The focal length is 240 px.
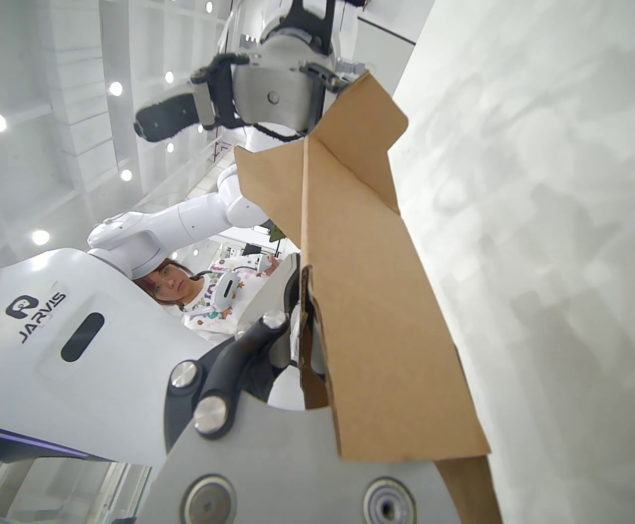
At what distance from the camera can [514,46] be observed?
20.8 centimetres

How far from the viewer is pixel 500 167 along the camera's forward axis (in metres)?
0.207

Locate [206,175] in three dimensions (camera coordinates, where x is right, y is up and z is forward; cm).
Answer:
(-289.2, 211.8, 655.4)

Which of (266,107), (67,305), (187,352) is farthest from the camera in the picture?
(187,352)

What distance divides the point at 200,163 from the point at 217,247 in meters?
2.464

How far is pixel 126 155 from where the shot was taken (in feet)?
15.073

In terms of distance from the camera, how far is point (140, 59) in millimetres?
4033

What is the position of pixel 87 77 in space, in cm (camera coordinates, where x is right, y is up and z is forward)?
(-360.6, 282.9, 346.5)

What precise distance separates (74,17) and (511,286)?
5745mm

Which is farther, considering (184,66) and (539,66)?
(184,66)

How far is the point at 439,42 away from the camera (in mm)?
361

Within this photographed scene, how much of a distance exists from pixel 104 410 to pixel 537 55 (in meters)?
0.616

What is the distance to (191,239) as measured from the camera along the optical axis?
506 millimetres

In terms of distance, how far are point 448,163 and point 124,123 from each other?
5.921 metres

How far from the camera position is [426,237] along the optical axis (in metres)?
0.296

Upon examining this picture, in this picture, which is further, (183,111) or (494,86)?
(494,86)

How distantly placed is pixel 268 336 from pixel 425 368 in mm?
51

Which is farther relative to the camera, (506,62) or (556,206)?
(506,62)

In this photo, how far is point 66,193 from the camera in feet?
12.060

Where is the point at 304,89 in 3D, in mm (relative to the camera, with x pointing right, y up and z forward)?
(-4, 109, 156)

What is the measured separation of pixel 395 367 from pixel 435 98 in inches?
16.32

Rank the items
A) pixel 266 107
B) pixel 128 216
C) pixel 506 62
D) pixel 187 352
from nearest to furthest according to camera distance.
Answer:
pixel 266 107
pixel 506 62
pixel 187 352
pixel 128 216

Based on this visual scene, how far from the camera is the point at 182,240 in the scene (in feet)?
1.649
